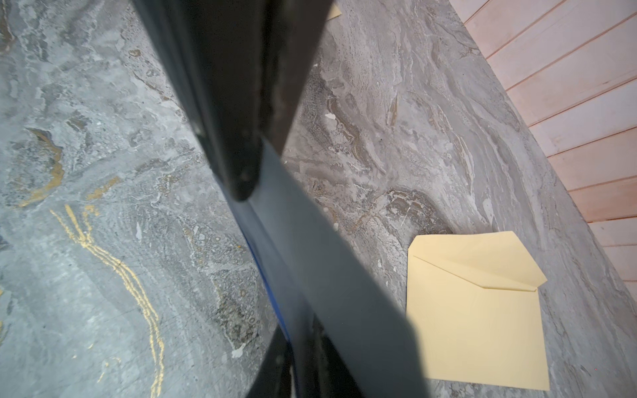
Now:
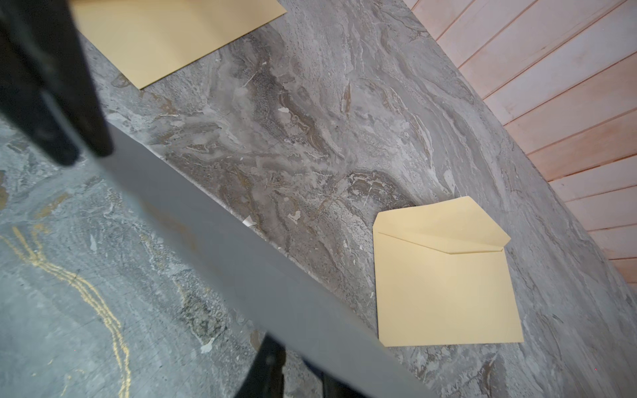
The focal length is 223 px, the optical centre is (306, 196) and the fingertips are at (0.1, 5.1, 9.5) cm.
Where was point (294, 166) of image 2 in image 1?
[336, 176]
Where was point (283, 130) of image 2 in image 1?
[328, 137]
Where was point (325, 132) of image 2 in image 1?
[369, 144]
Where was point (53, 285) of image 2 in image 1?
[98, 268]
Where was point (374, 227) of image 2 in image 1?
[409, 250]
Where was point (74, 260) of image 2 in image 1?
[119, 246]
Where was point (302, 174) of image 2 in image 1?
[343, 186]
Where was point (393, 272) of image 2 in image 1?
[425, 299]
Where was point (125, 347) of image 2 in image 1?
[161, 341]
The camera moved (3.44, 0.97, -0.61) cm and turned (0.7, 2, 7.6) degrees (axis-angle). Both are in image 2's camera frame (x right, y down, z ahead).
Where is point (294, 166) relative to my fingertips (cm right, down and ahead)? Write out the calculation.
Same point in image 1: (336, 176)
Lens distortion: small
Corrected for the turn = (336, 176) rotated by (-0.7, -2, -7.6) degrees = (325, 176)
Shift in x = 325 - 294 = 31 px
Pixels from centre = 325 - 306 = 19 px
Depth = (focal length * move right - pixels from centre * move ahead) / shift = (223 * 3.44 - 19 * (-0.61)) / 31 = (767.12 - (-11.59)) / 31 = 778.71 / 31 = 25.1 cm
Right of the camera: about -1.3 cm
Down from the camera: about -3.1 cm
From the fingertips = (right, down, depth) - fingertips = (-1.3, -3.1, 25.1) - (0.1, 5.1, 9.5) = (-1.4, -8.2, 15.6) cm
If I closed now, would that point be between the fingertips? no
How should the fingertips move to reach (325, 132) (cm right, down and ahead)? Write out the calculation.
Same point in image 1: (369, 144)
Lens distortion: small
Corrected for the turn = (369, 144) rotated by (-0.7, -2, -7.6) degrees = (353, 140)
Shift in x = 353 - 325 = 28 px
Pixels from centre = 353 - 306 = 47 px
Depth = (focal length * move right - pixels from centre * move ahead) / shift = (223 * 3.44 - 47 * (-0.61)) / 28 = (767.12 - (-28.67)) / 28 = 795.79 / 28 = 28.4 cm
Right of the camera: about 2.5 cm
Down from the camera: about -7.6 cm
From the fingertips = (right, down, depth) - fingertips = (2.5, -7.6, 28.4) - (0.1, 5.1, 9.5) = (2.4, -12.7, 18.9) cm
If I closed now, would that point be between the fingertips? no
